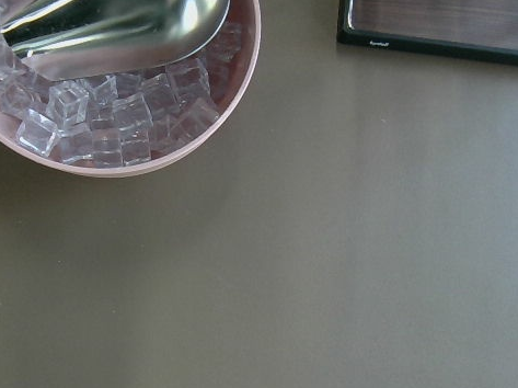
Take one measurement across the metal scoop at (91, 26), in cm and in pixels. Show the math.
True size: about 14.9 cm
Endpoints: (3, 38), (228, 8)
Apparent size = sqrt((228 - 3)^2 + (38 - 8)^2) = 227 px
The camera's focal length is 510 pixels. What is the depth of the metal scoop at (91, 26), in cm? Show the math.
Distance = focal length * true size / apparent size = 510 * 14.9 / 227 = 33.5 cm
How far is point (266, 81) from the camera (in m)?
0.421
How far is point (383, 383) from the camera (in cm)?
39.2
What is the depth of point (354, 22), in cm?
42.7
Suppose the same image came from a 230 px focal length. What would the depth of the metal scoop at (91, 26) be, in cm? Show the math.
Distance = focal length * true size / apparent size = 230 * 14.9 / 227 = 15.1 cm
